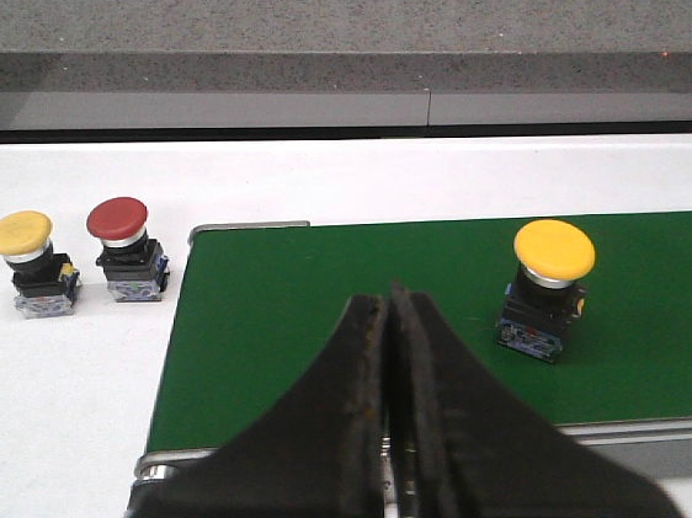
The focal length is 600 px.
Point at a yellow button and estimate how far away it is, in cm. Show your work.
Location: (552, 247)
Edges: (515, 249), (594, 249)
Apparent span = 594 − 515 = 79 px
Physical span ≈ 3.9 cm
Depth = focal length × physical span / apparent span = 600 × 3.9 / 79 = 29.6 cm
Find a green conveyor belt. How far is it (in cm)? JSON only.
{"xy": [675, 338], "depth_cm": 34.5}
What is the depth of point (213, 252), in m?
0.390
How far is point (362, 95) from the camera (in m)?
0.566
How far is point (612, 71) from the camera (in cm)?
55.2
